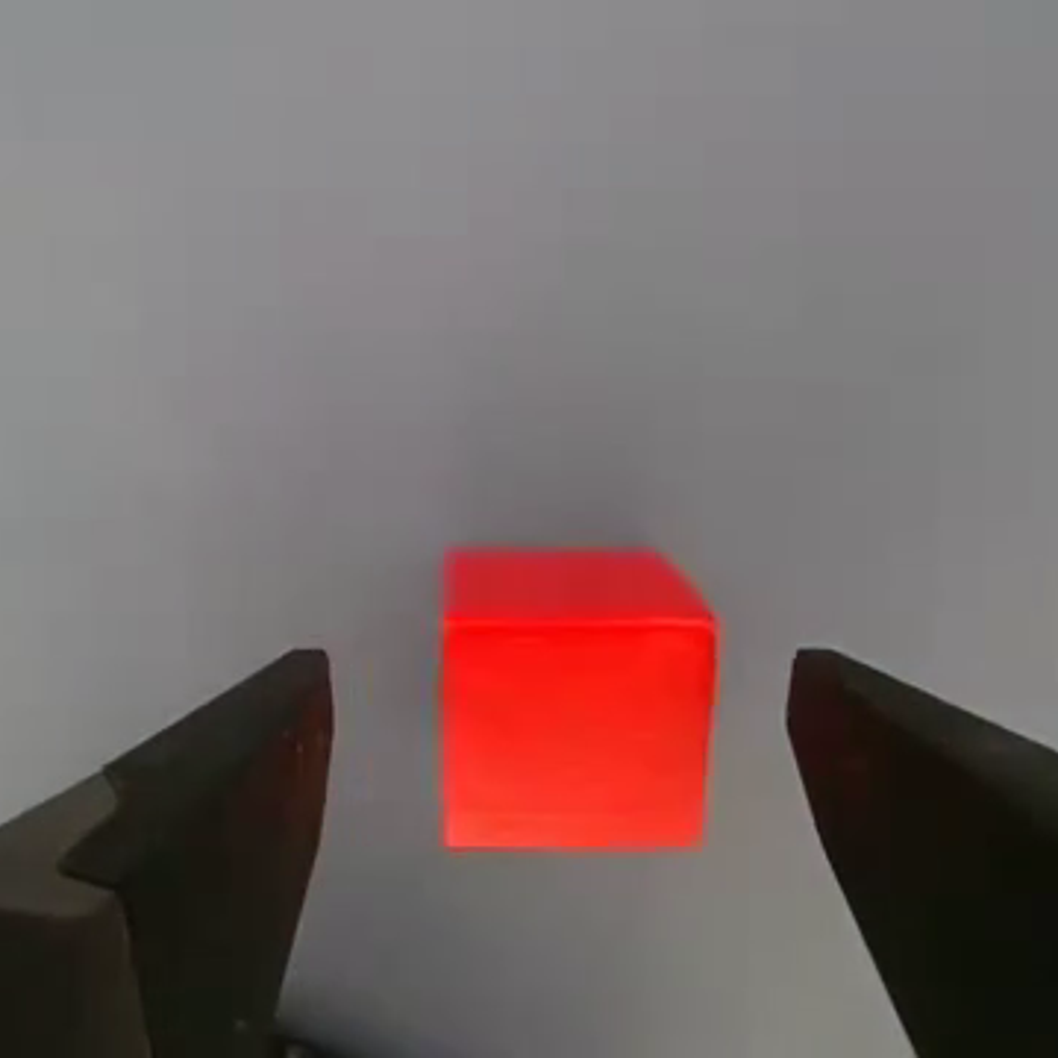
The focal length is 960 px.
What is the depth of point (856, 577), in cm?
13.8
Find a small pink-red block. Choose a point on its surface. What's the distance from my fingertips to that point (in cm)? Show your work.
Where the fingertips would meet: pixel (563, 705), depth ≈ 11.0 cm
Small pink-red block: pixel (577, 700), depth ≈ 10.4 cm
Ahead = object depth − fingertip depth = 10.4 − 11.0 = -0.6 cm
Right of the fingertips ≈ 0.1 cm
Down from the fingertips ≈ -0.1 cm
Total distance = √(ahead² + right² + down²) = √((-0.6)² + 0.1² + (-0.1)²) = 0.6 cm
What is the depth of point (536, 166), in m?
0.124
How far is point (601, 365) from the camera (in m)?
0.130
